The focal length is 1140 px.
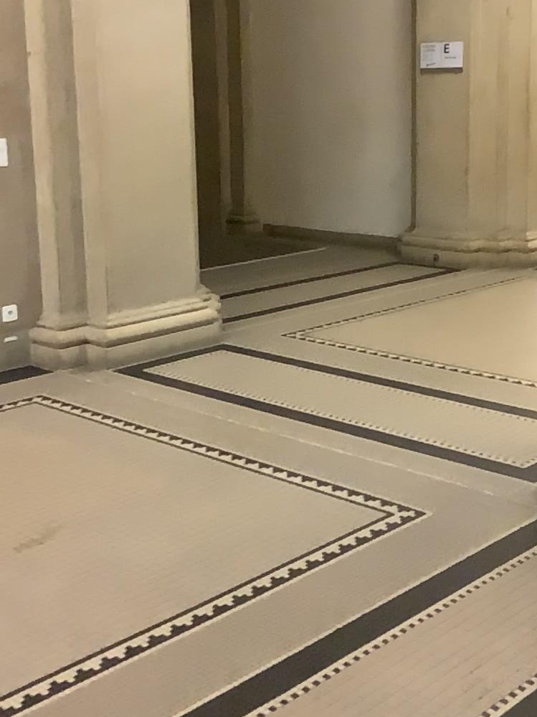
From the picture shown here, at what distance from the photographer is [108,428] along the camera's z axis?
16.6ft

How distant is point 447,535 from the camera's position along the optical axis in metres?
3.89

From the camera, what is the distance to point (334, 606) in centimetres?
342

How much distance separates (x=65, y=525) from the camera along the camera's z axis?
4083 millimetres

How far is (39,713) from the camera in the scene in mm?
2937

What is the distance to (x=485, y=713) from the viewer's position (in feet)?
9.19
